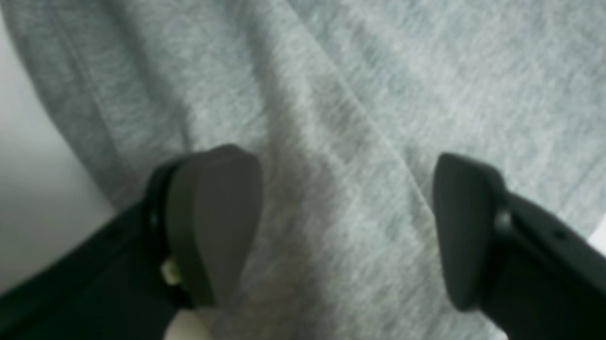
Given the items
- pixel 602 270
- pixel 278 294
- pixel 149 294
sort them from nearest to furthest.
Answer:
pixel 602 270
pixel 149 294
pixel 278 294

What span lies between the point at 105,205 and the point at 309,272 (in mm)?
91

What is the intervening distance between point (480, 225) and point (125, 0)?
18.0 centimetres

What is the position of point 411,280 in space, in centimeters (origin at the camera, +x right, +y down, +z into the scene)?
(4.8, 4.9, 15.8)

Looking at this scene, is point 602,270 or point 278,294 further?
point 278,294

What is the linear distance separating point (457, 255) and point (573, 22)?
0.589 ft

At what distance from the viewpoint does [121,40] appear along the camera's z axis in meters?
0.180

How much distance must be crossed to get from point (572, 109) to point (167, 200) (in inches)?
7.78

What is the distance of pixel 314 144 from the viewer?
17.1cm

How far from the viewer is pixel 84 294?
0.211ft

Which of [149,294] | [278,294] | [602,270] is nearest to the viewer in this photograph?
[602,270]

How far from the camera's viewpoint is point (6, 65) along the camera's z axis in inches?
7.12

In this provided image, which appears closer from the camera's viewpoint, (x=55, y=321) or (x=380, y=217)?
(x=55, y=321)

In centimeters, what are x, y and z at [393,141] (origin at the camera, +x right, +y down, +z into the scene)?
(4.3, -1.3, 17.3)

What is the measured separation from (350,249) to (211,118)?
0.084 metres

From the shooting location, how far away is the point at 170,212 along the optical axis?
0.079m

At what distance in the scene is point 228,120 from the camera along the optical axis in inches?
6.77

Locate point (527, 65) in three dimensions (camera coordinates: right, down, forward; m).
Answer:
(0.115, -0.054, 0.186)

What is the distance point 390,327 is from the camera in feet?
0.501

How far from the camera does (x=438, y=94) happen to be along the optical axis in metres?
0.180

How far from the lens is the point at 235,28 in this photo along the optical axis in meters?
0.183

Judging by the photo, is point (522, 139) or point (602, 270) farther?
point (522, 139)

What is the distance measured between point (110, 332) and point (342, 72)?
0.475 ft
